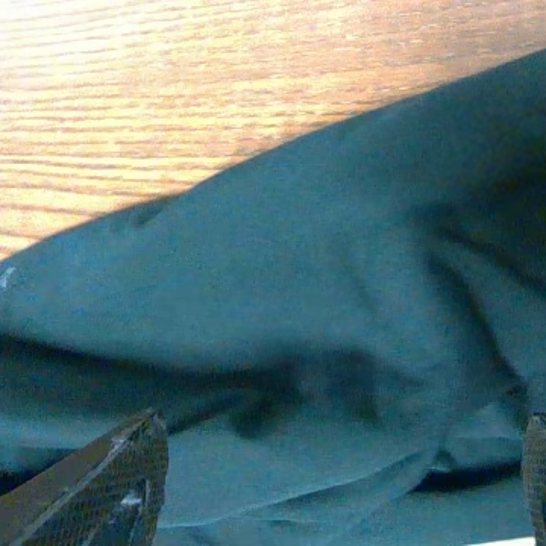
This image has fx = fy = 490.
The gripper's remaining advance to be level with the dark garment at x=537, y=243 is 0.106 metres.
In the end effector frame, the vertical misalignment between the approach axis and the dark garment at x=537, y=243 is 0.002 metres up.
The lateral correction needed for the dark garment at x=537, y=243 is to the right.
